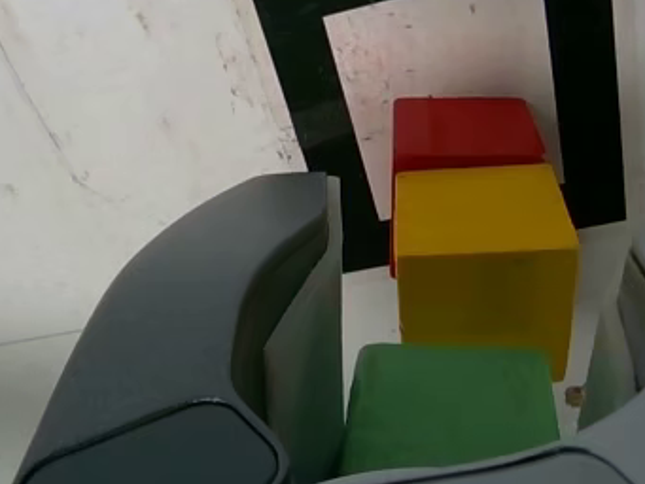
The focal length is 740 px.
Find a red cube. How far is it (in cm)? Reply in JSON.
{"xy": [441, 133], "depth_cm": 19.5}
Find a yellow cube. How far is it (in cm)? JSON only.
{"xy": [483, 235], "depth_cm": 15.4}
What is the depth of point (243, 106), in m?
0.228
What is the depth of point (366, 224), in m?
0.249
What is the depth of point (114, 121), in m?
0.233
